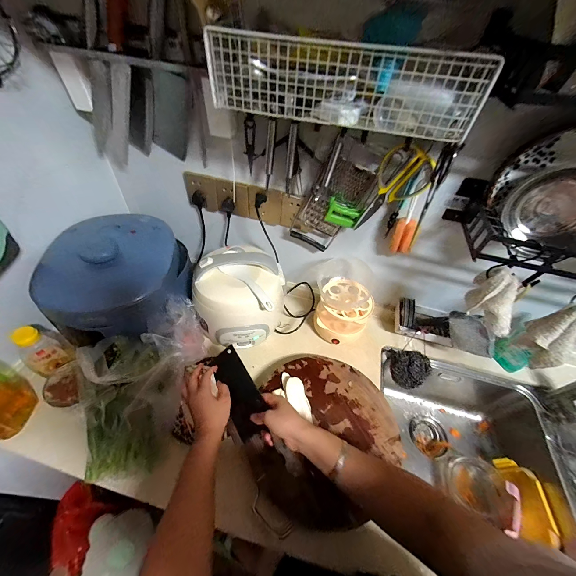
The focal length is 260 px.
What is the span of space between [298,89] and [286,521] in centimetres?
69.5

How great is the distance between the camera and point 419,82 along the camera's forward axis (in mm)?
310

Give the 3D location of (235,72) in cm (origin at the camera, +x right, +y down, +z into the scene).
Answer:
(-7.2, -29.3, 35.5)

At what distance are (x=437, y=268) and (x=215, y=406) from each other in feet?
1.980

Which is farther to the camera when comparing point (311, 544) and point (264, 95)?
point (311, 544)

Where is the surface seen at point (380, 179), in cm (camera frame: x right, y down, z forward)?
(17.9, -21.1, 50.7)

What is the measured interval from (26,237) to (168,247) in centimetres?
28.0

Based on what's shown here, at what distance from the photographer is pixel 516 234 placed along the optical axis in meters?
0.489

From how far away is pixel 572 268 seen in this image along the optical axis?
0.432 m

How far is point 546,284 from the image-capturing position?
0.601 meters

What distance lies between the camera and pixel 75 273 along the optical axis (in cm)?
51.0

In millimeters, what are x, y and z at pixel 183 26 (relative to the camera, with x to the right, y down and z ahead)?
(-177, -443, 442)

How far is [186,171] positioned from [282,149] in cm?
26.2

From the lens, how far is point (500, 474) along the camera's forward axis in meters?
0.661

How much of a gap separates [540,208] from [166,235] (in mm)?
771

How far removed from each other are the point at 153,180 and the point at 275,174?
343 mm

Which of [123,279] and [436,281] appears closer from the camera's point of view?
[123,279]

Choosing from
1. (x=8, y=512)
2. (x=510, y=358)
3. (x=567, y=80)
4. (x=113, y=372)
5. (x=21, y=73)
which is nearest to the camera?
(x=567, y=80)

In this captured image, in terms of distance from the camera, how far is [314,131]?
1.679 feet

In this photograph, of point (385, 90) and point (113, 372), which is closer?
point (385, 90)

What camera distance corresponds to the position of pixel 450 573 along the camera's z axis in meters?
0.309

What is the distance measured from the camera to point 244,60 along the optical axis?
0.343 m

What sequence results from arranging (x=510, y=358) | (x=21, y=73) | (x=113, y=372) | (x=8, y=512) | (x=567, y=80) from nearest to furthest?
(x=567, y=80) < (x=113, y=372) < (x=21, y=73) < (x=510, y=358) < (x=8, y=512)
